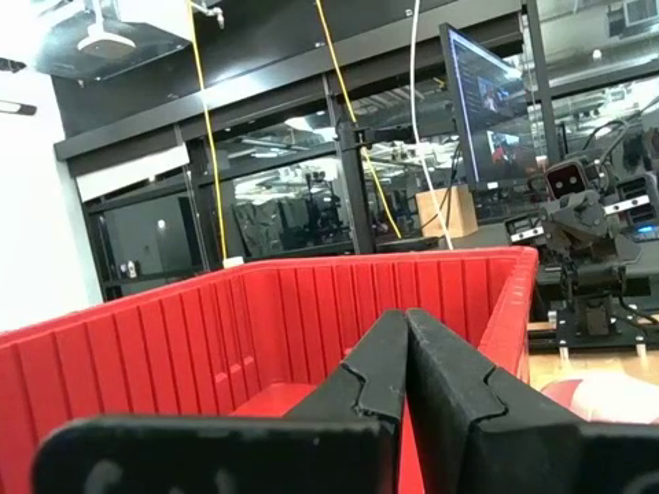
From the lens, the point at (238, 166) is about 4.01 m away.
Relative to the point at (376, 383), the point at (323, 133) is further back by 3.62 m.
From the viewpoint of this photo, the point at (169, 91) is 3.95 m away.
